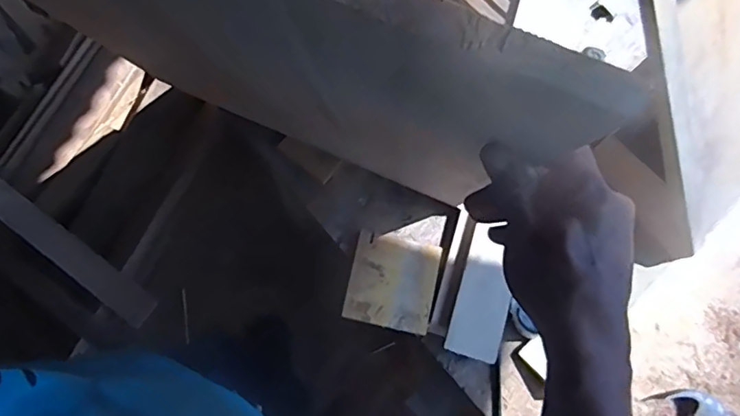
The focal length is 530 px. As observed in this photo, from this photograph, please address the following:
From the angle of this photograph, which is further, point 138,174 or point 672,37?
point 138,174

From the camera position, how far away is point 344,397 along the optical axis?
1.255 meters

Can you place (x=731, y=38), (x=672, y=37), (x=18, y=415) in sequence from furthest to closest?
(x=731, y=38), (x=672, y=37), (x=18, y=415)

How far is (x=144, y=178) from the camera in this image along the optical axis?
1.265 metres

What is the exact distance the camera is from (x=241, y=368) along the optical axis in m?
1.164

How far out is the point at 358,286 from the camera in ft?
2.396

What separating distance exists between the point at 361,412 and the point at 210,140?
75.7cm

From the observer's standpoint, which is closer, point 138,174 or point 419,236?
point 419,236

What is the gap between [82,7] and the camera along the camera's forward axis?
1363 millimetres

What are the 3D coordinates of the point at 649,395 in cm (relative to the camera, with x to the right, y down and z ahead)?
(38.5, 25.9, 72.5)

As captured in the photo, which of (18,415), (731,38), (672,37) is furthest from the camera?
(731,38)

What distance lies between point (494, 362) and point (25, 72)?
1.348 m

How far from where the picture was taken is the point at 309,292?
3.879 feet

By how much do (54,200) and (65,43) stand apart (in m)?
0.440

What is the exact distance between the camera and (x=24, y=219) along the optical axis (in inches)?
47.24

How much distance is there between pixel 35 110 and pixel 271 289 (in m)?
0.781

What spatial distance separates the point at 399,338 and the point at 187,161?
26.41 inches

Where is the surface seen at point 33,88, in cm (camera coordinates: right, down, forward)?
(-86.5, -30.6, 134.9)

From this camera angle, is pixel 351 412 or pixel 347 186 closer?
pixel 347 186

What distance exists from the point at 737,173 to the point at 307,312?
0.850m

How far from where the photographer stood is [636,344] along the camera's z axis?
740mm

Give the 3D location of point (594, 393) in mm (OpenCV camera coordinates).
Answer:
(113, 93, 264)

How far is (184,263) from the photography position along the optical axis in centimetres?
121.9
